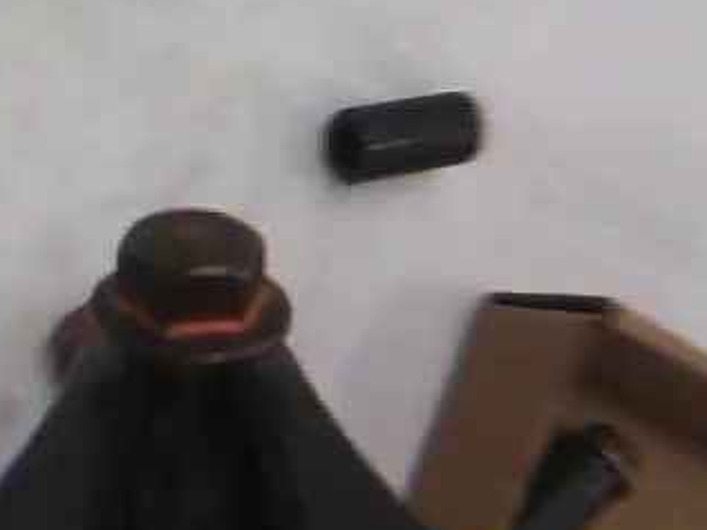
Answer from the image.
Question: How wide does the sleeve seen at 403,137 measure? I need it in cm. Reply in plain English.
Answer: A grasp on the sleeve seen at 403,137 requires a jaw opening of about 1.7 cm.

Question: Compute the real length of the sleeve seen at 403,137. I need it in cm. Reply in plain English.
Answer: At full length, the sleeve seen at 403,137 measures close to 3.7 cm.

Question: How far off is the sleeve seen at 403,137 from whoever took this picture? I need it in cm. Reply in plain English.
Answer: The distance between the lens and the sleeve seen at 403,137 is 24.2 cm.

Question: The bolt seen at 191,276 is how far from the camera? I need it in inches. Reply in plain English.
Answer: The bolt seen at 191,276 has a depth from the camera of 3.9 in.

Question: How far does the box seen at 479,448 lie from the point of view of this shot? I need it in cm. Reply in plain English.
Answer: Seen from the camera, the box seen at 479,448 lies at a depth of 24.7 cm.

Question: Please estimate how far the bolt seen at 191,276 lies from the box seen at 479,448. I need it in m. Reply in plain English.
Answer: In the real scene, the bolt seen at 191,276 and the box seen at 479,448 are separated by 0.172 m, point to point.

